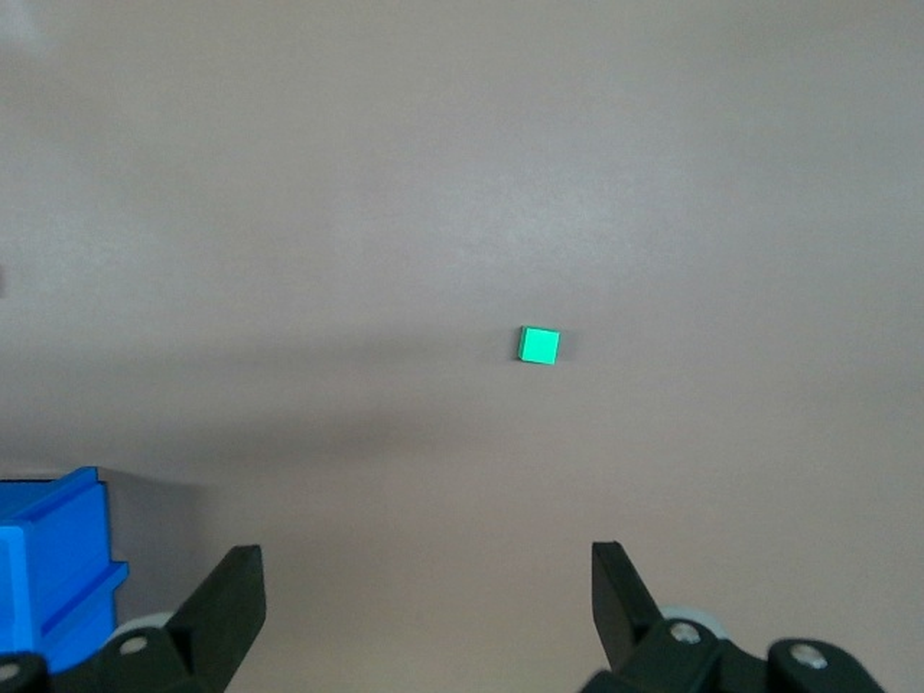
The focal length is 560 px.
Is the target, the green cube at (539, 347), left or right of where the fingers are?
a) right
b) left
a)
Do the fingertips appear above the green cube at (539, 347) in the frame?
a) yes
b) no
b)
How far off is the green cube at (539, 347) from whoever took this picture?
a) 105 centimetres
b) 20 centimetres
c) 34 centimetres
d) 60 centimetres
d)
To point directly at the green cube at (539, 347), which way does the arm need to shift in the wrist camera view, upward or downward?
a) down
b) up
b)
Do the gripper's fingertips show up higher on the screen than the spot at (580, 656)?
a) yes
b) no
a)
